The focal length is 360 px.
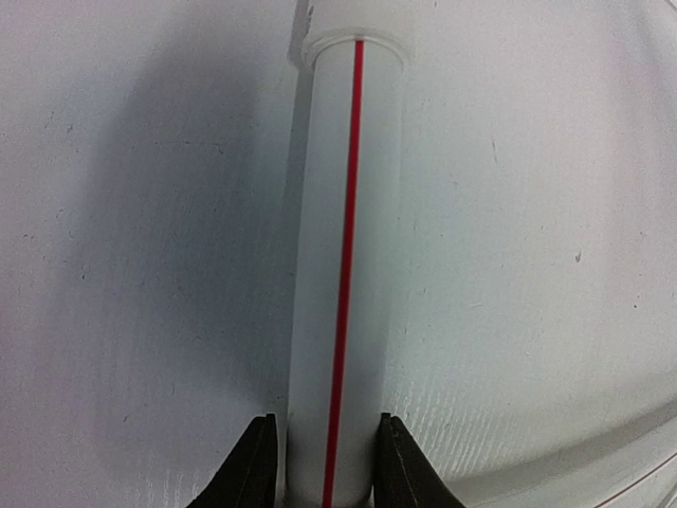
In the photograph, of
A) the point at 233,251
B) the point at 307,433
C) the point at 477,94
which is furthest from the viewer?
the point at 477,94

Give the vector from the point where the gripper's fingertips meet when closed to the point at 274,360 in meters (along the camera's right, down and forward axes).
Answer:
(-0.017, -0.018, 0.011)

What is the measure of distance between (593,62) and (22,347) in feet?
0.95

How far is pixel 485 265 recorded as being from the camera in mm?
120

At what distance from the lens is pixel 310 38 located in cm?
10.6

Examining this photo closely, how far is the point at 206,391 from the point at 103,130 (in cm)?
8.9

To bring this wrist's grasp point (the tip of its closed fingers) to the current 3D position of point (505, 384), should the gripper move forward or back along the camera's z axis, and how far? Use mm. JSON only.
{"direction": "forward", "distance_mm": 26}

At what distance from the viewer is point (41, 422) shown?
0.284 feet

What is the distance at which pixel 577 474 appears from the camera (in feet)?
0.42

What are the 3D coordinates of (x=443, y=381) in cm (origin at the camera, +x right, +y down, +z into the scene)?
(4.0, 4.6, 11.5)

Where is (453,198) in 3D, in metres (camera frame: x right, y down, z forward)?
(0.043, -0.017, 0.119)

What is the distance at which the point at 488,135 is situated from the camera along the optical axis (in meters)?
0.12

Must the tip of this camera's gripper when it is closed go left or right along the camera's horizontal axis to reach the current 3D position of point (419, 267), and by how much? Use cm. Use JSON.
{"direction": "right", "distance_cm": 2.9}

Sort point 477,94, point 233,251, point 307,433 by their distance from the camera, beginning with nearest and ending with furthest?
point 307,433, point 233,251, point 477,94

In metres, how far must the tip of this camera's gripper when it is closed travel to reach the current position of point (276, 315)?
0.04

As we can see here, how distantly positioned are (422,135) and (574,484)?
0.19 meters

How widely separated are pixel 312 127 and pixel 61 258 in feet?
0.29

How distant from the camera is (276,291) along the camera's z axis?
0.347ft

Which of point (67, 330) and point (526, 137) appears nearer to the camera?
point (67, 330)

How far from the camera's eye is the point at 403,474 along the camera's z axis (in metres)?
0.06

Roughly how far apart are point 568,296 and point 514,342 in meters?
0.04

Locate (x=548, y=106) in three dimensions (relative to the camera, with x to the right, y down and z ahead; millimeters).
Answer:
(98, -63, 132)

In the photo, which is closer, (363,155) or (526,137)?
(363,155)

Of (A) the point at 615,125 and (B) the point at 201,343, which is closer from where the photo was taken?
(B) the point at 201,343

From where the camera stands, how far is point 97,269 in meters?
0.10

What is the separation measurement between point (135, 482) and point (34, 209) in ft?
0.32

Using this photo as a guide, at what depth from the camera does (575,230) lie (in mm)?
131
